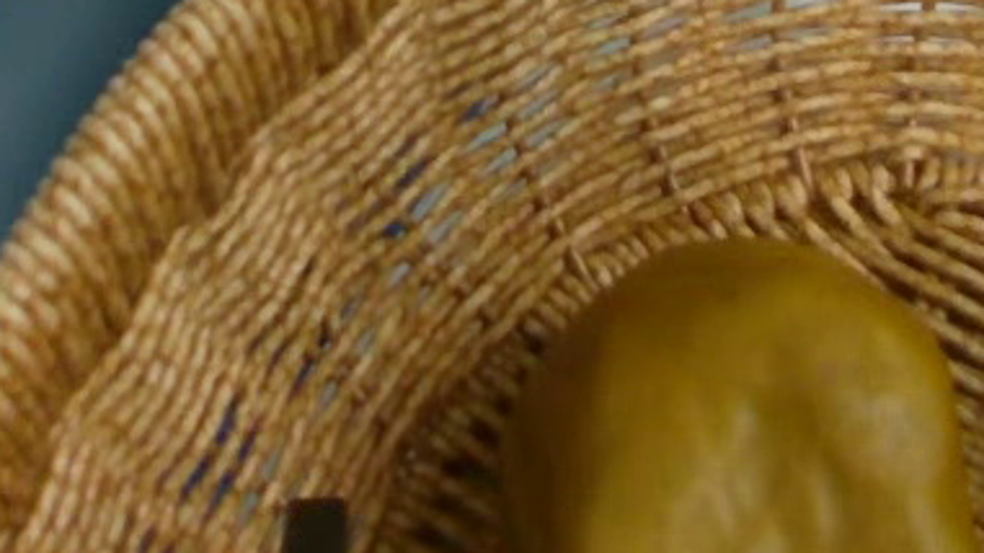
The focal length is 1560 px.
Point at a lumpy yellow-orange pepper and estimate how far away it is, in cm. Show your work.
Location: (750, 538)
Edge pixels: (505, 525), (975, 511)
Span in pixels = sqrt((975 - 505)**2 + (525 - 511)**2) = 470 px
Physical span ~ 5.5 cm
Depth = focal length * physical span / span in pixels = 1560 * 5.5 / 470 = 18.3 cm
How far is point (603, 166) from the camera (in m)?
0.23
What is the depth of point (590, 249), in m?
0.24
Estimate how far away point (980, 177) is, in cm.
24.2
